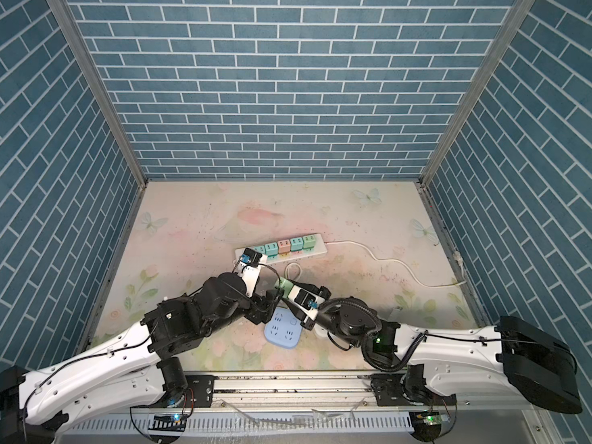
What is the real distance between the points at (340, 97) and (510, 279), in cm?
73.1
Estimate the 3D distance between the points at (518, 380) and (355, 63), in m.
0.839
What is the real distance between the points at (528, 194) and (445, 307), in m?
0.389
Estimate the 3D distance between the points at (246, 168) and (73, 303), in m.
0.738
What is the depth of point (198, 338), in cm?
50.1
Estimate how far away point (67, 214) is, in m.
0.812
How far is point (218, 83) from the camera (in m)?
0.947
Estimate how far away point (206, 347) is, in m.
0.824
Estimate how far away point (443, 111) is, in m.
1.033
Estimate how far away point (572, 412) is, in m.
0.435
